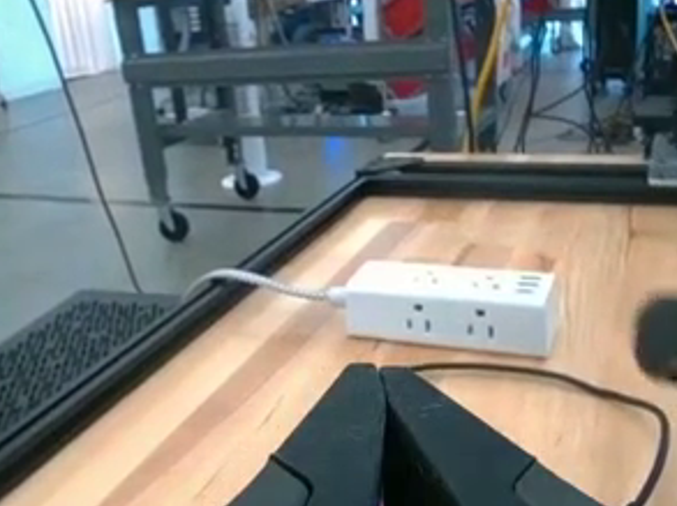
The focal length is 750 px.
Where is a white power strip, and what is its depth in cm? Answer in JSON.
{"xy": [451, 301], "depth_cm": 46.5}
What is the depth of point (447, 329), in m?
0.47
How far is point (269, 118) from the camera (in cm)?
289.8
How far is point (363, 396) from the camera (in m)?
0.09
